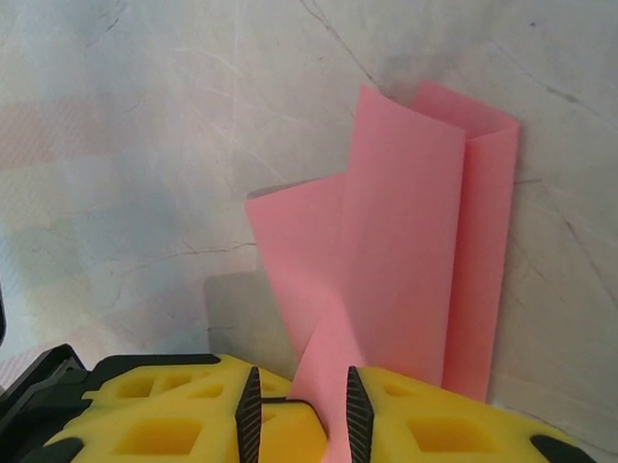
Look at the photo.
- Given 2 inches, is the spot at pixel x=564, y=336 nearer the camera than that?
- No.
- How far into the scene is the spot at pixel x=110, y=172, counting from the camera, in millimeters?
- I'd estimate 177 millimeters.
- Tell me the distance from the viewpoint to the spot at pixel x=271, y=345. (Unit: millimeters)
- The spot at pixel x=271, y=345 sits about 139 millimeters away.
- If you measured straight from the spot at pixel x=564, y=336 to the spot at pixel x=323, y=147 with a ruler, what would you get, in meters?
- Best guess: 0.060 meters.
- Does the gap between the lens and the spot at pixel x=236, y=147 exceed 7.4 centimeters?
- Yes.
